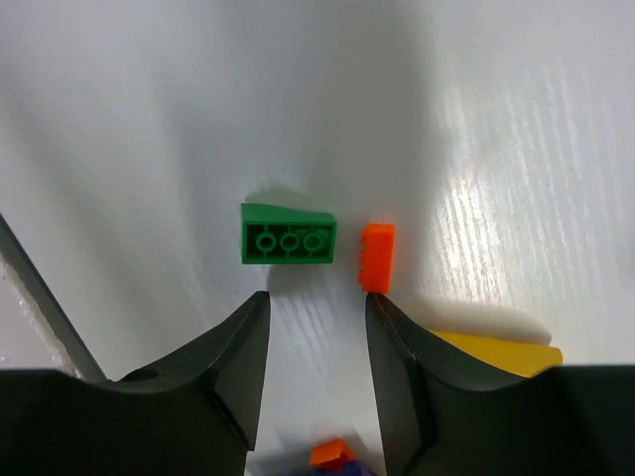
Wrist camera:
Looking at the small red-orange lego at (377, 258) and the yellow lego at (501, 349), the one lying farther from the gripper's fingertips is the yellow lego.
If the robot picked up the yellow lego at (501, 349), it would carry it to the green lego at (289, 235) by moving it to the left in the frame.
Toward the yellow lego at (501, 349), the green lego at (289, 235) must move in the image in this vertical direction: down.
